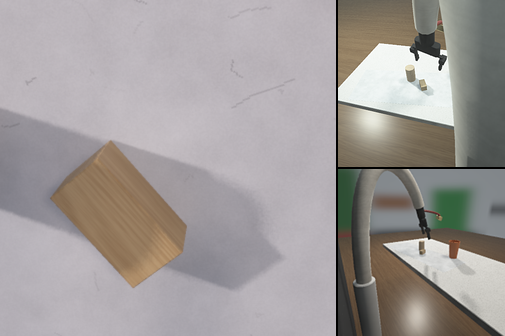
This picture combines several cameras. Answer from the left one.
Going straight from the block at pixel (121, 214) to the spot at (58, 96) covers 57 millimetres.
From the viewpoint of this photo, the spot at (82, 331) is 286 millimetres away.
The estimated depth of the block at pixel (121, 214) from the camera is 235 millimetres.
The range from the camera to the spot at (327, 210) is 256 millimetres.
